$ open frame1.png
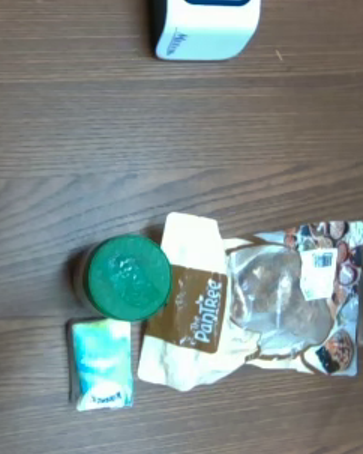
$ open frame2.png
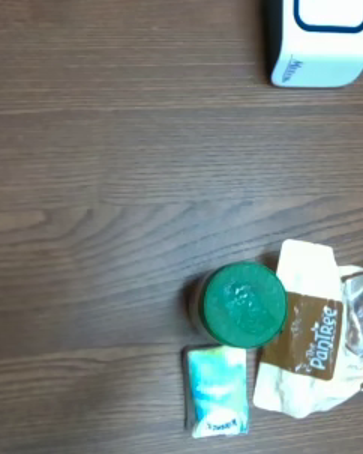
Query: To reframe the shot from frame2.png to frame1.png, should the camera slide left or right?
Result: Right.
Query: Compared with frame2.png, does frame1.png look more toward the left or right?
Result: Right.
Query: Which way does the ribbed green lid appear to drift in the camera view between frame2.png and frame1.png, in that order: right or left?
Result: Left.
